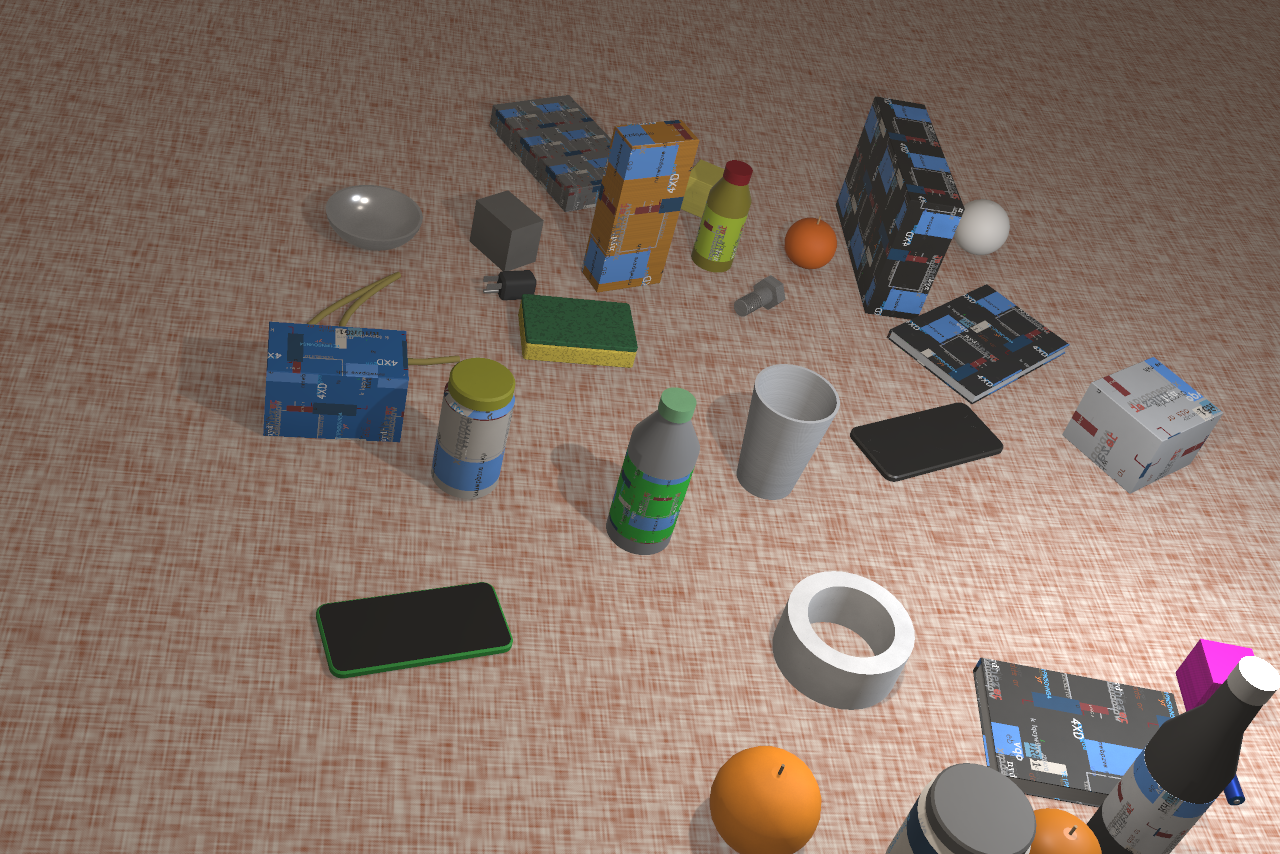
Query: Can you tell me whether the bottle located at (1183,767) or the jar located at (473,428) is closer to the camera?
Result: bottle
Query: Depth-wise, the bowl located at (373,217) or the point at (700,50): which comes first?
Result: bowl located at (373,217)
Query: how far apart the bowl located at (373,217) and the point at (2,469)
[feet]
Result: 1.7
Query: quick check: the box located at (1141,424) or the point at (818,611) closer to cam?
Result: point at (818,611)
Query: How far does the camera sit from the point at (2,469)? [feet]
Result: 3.9
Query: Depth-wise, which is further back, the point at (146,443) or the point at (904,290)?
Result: point at (904,290)
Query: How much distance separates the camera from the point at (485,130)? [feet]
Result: 5.7
